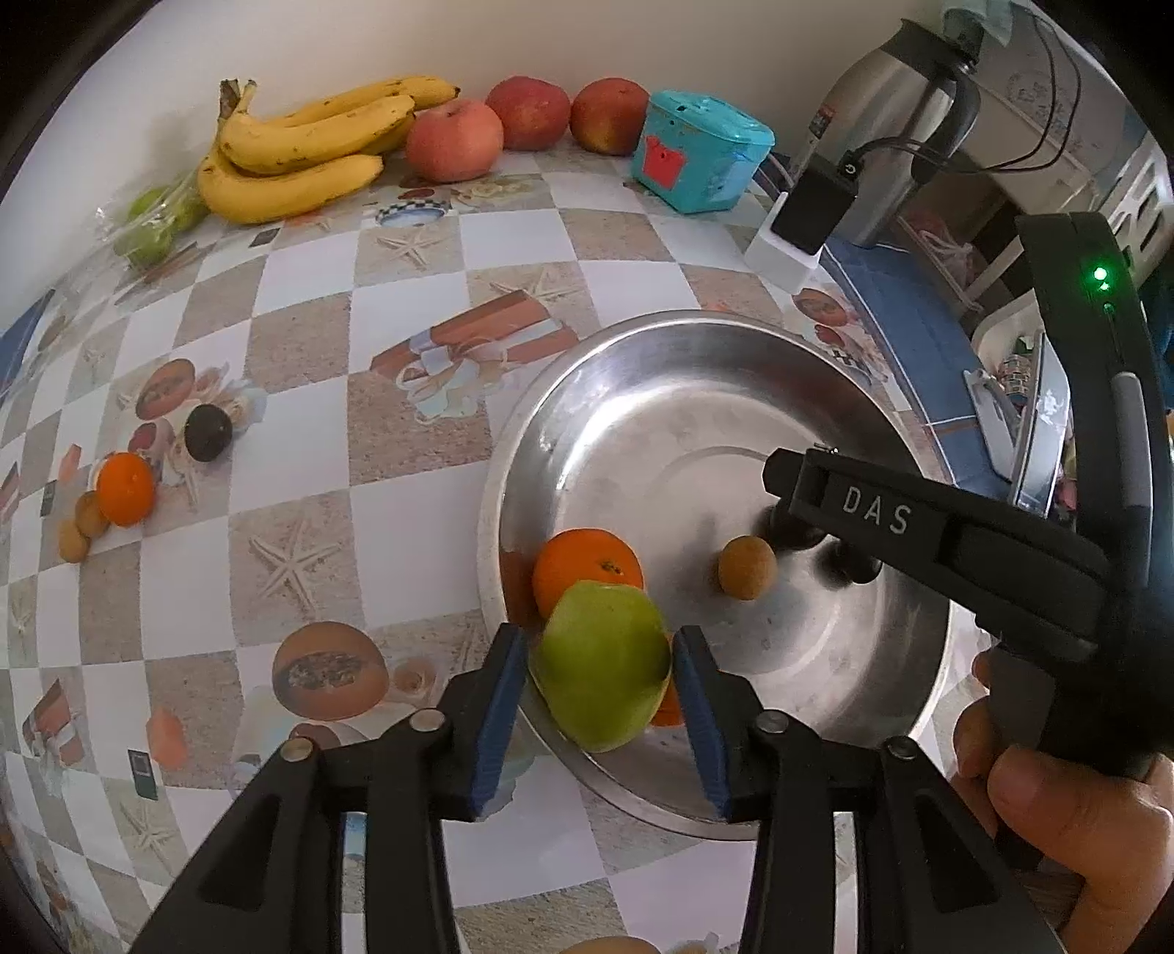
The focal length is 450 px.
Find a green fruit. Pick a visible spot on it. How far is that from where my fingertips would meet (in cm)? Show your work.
Where the fingertips would meet: at (594, 633), depth: about 13.1 cm
Green fruit: at (601, 664), depth: about 10.4 cm
Forward = object depth - fingertip depth = 10.4 - 13.1 = -2.7 cm
Right of the fingertips: about 0.2 cm
Down from the fingertips: about 0.0 cm
Total distance = sqrt(forward^2 + right^2 + down^2) = sqrt((-2.7)^2 + 0.2^2 + 0.0^2) = 2.7 cm
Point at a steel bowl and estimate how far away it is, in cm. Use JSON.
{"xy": [646, 435], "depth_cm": 20.9}
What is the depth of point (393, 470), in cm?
18.3
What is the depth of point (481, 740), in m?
0.073
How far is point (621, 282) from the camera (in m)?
0.242
